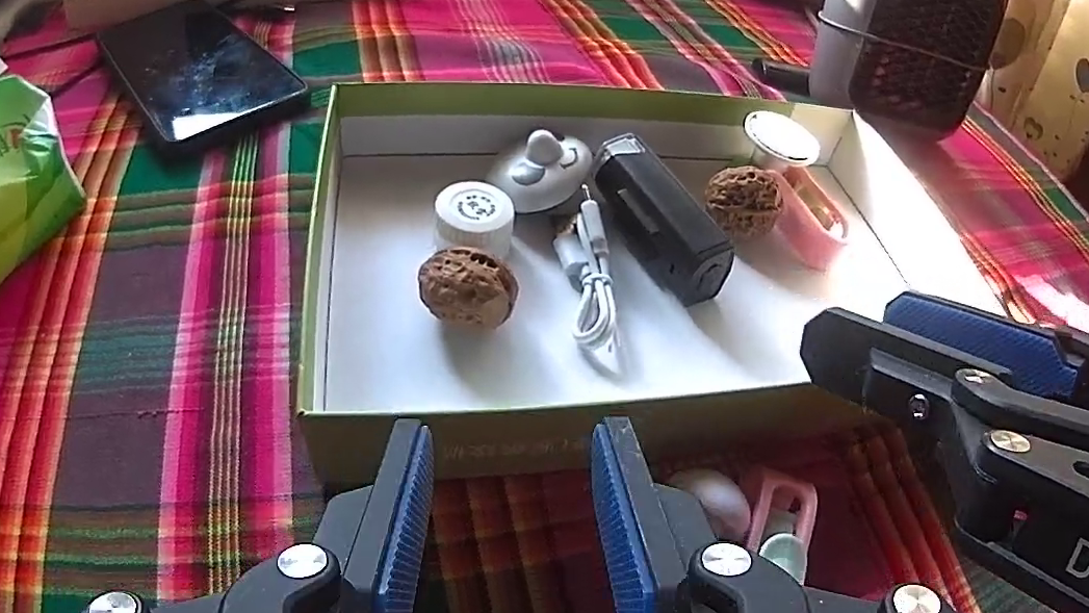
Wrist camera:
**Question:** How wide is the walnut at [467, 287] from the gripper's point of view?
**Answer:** 29 mm.

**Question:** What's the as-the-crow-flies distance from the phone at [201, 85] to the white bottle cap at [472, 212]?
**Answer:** 165 mm.

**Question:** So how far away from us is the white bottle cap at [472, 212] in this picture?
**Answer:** 212 mm.

